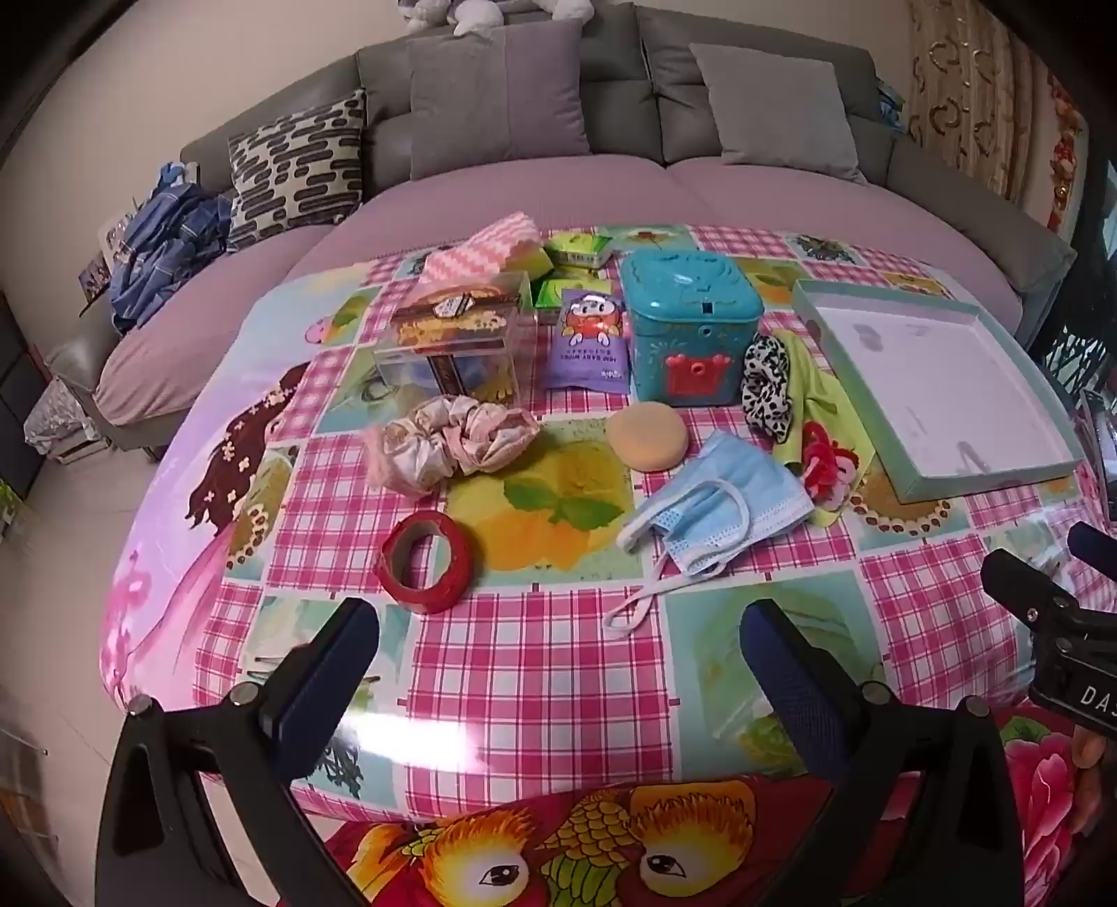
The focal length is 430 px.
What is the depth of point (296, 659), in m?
0.073
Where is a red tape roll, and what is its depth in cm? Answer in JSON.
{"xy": [447, 590], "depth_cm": 20.3}
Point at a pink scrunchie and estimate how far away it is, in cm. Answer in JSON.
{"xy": [420, 448], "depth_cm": 23.9}
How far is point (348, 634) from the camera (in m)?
0.088
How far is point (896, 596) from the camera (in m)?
0.178
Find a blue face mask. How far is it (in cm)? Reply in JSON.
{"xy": [731, 499], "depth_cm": 20.8}
